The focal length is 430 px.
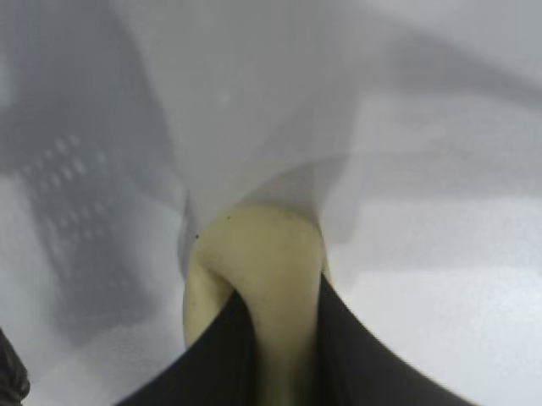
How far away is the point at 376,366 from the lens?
7.3 centimetres

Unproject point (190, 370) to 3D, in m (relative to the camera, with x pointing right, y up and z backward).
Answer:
(-0.014, -0.030, -0.073)

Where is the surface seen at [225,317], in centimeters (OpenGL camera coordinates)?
(-1.0, -2.7, -9.3)

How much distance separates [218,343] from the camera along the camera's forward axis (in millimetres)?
82

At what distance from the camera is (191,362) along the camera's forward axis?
3.00 inches

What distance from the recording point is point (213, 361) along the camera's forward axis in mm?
76

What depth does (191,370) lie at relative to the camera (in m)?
0.073

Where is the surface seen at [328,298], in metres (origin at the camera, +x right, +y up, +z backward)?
(0.013, -0.024, -0.101)

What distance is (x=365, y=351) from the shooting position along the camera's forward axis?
7.9cm

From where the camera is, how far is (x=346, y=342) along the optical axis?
0.268 feet

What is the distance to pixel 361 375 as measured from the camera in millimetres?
70

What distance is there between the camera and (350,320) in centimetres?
9.1
